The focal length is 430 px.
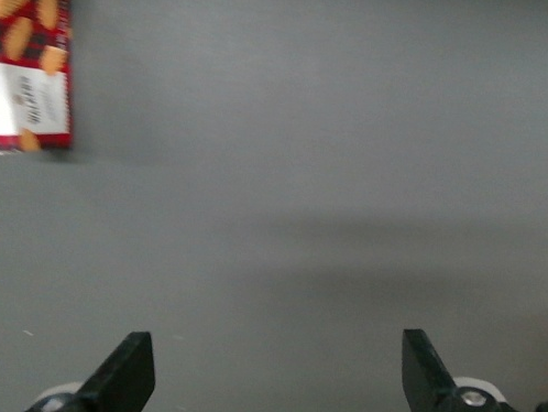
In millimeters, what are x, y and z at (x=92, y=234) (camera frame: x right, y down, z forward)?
(-241, 37, 589)

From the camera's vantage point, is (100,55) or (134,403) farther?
(100,55)

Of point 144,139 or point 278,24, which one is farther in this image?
point 144,139

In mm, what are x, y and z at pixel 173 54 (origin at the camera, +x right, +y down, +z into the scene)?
(-124, -187, 533)

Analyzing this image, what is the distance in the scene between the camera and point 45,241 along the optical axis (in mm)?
595

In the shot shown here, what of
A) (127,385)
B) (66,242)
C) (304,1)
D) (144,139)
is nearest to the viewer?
(127,385)

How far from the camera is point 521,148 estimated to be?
52.7cm

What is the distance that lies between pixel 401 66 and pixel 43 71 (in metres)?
0.426

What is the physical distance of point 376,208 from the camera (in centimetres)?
55.6

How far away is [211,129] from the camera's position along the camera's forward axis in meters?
0.549

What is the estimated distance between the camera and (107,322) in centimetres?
61.6

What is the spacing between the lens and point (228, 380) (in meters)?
0.624

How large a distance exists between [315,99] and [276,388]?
410 millimetres

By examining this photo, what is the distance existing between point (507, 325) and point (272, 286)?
336 mm

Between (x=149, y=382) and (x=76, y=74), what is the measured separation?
1.640 feet

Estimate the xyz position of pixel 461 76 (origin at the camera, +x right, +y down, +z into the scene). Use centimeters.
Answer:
(23.5, -16.2, 51.4)

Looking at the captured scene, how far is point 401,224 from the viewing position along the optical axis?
558 mm

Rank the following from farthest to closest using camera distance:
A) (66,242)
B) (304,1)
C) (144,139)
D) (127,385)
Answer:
(66,242) → (144,139) → (304,1) → (127,385)

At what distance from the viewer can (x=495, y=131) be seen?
52.5 centimetres

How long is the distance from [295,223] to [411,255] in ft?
0.533

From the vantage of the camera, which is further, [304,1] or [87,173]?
[87,173]

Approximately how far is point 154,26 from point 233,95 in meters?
0.125

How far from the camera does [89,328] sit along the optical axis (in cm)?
61.9
